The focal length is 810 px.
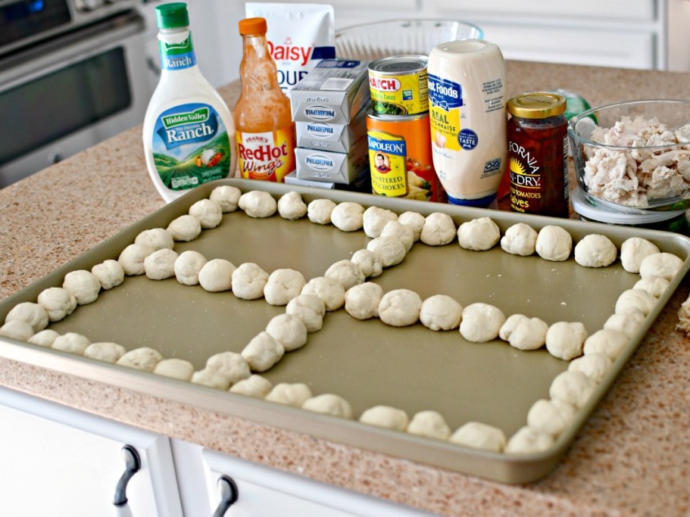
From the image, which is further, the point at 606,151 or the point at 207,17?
the point at 207,17

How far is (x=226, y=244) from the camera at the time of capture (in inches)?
41.2

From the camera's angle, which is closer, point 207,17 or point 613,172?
point 613,172

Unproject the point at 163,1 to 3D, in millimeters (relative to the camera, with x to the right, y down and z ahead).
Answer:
(-555, -787, 2495)

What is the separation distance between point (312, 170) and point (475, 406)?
48 centimetres

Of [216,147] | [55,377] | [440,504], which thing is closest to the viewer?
[440,504]

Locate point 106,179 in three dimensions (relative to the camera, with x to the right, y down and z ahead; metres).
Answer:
(-0.37, -0.12, 1.28)

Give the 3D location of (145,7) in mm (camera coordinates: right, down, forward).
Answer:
(-591, -744, 2415)

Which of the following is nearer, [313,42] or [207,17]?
[313,42]

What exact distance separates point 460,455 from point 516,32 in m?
2.19

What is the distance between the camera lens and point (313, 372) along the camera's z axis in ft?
2.54

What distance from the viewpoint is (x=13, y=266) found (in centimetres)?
103

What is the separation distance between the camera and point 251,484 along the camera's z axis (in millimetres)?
743

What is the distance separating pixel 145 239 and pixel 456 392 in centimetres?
48

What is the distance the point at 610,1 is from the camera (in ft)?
7.79

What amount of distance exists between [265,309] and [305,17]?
1.51ft

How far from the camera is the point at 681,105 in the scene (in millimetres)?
992

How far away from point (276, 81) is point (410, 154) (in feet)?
0.73

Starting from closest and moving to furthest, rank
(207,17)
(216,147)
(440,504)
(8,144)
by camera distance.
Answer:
(440,504)
(216,147)
(8,144)
(207,17)

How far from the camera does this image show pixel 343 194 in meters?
1.07

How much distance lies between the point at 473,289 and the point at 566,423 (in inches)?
10.4

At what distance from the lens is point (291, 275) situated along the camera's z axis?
2.97 feet

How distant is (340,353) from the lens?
0.80 m
